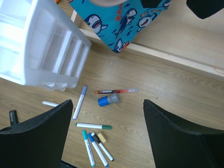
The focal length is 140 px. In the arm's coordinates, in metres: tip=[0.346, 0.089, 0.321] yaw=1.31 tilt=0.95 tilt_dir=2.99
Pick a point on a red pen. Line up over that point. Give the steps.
Red pen: at (115, 91)
Where the gripper would land: (125, 97)
Gap right in the image: about -0.031 m
Gap up in the image: about 0.019 m
Image right, in the arm's axes = (cos(yaw), sin(yaw)) = (cos(1.31), sin(1.31)) = (0.258, 0.966)
Image up, in the arm's axes = (-sin(yaw), cos(yaw)) = (-0.966, 0.258)
Move = gap right * image right + gap up * image up = -0.031 * (0.258, 0.966) + 0.019 * (-0.966, 0.258) = (-0.026, -0.025) m
New position = tip + move = (0.346, 0.089) + (-0.026, -0.025) = (0.320, 0.064) m
Length of the move = sqrt((-0.026)^2 + (-0.025)^2) = 0.036 m
Lined up already (within 0.02 m)? 0.036 >= 0.02, so no
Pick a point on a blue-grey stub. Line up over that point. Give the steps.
Blue-grey stub: at (108, 100)
Where the gripper would land: (125, 97)
Gap right in the image: about -0.052 m
Gap up in the image: about -0.009 m
Image right, in the arm's axes = (cos(yaw), sin(yaw)) = (cos(1.31), sin(1.31)) = (0.258, 0.966)
Image up, in the arm's axes = (-sin(yaw), cos(yaw)) = (-0.966, 0.258)
Move = gap right * image right + gap up * image up = -0.052 * (0.258, 0.966) + (-0.009) * (-0.966, 0.258) = (-0.005, -0.053) m
New position = tip + move = (0.346, 0.089) + (-0.005, -0.053) = (0.341, 0.036) m
Length of the move = sqrt((-0.005)^2 + (-0.053)^2) = 0.053 m
Lined up already (within 0.02 m)? 0.053 >= 0.02, so no
